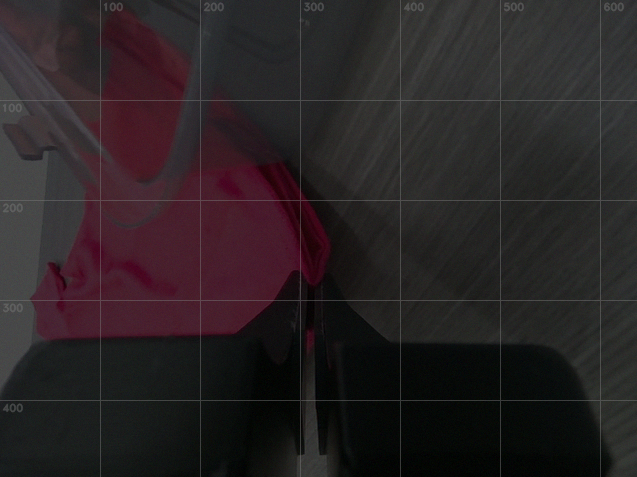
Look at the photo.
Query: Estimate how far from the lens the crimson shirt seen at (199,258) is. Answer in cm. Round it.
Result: 26 cm.
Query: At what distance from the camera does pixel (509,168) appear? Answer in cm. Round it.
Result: Around 13 cm.
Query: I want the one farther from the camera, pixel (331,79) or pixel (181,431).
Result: Pixel (331,79) is further away.
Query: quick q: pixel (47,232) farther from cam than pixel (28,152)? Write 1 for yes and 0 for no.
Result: 1
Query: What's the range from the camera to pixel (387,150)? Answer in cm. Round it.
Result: About 17 cm from the camera.
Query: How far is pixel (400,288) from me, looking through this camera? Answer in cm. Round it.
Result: Approximately 17 cm.
